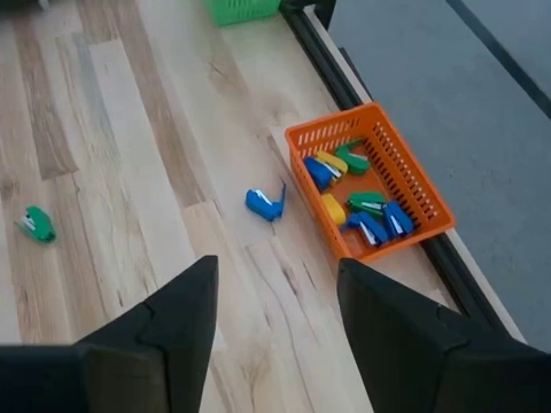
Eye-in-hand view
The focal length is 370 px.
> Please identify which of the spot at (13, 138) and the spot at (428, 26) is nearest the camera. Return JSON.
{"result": "spot at (13, 138)"}
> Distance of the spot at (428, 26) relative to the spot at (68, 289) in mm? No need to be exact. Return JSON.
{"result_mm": 2008}
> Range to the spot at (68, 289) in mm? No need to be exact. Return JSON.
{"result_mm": 344}
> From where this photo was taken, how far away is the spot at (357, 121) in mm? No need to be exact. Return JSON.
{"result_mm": 414}
